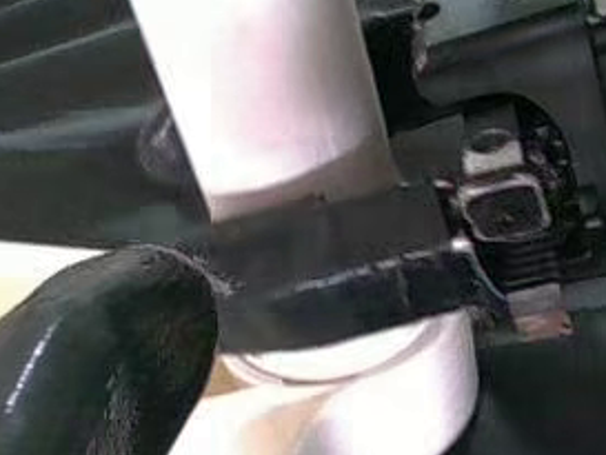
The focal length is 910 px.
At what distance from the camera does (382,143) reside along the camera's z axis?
0.163 m

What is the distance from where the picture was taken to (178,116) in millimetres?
161

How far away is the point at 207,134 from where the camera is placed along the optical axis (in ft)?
0.514

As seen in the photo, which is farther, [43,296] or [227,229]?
[227,229]

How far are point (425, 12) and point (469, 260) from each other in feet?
0.144

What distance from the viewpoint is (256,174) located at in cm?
15.8

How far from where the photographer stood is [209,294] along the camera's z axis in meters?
0.102

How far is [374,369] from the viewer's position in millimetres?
173

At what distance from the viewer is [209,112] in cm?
15.3

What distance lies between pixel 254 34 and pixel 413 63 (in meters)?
0.027

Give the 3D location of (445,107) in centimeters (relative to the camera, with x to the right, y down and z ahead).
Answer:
(2.4, -2.0, 14.8)

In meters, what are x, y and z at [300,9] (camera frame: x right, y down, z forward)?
(0.000, -0.035, 0.143)

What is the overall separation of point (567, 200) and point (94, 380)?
8.9 centimetres

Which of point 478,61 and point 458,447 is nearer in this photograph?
point 478,61

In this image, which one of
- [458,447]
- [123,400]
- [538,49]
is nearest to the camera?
[123,400]

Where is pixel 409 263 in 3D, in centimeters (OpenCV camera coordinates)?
(1.6, 0.5, 13.8)

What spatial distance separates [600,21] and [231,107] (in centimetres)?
6.0

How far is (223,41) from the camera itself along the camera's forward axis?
0.479 ft

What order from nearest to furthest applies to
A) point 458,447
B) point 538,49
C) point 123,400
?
1. point 123,400
2. point 538,49
3. point 458,447

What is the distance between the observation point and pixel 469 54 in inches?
5.43

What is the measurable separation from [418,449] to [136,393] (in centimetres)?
12.5
